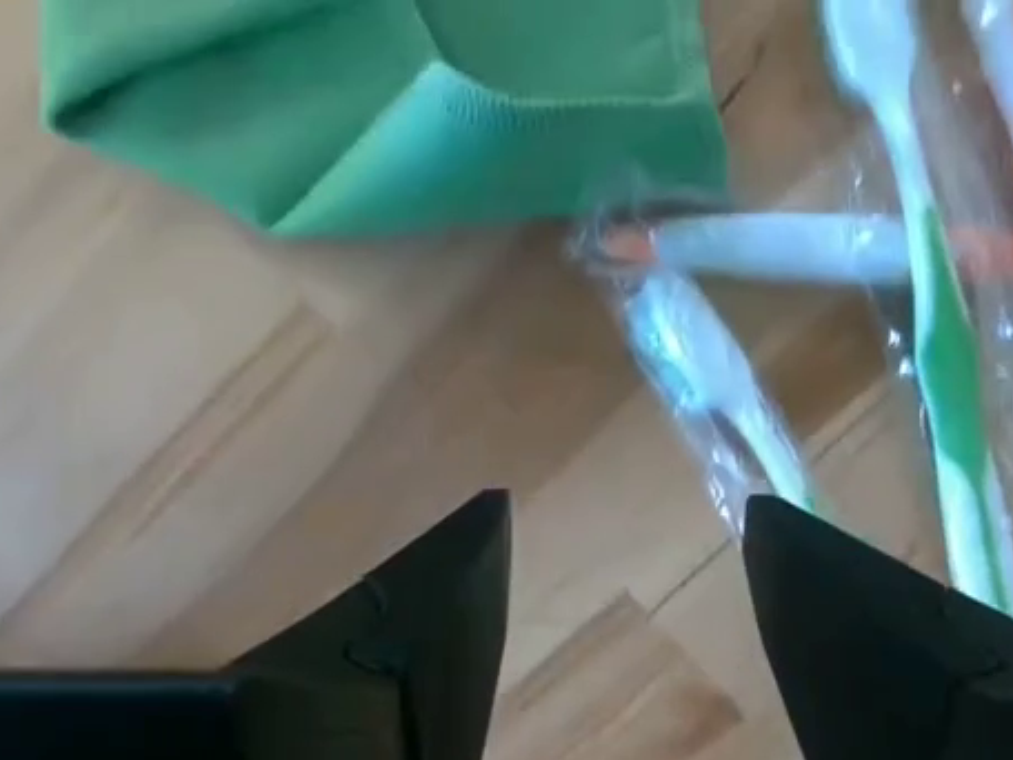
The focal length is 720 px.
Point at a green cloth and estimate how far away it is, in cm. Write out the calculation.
Position in the image: (347, 114)
Opposite edges: (45, 117), (716, 117)
Size in pixels = 716 - 45 = 671 px
True size: about 13.2 cm
Distance from the camera = focal length * true size / size in pixels = 720 * 13.2 / 671 = 14.2 cm
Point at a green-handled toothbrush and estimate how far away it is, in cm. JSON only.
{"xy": [989, 565], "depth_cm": 15.7}
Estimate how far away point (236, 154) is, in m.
0.144
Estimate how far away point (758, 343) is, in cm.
15.6
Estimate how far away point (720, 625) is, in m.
0.167
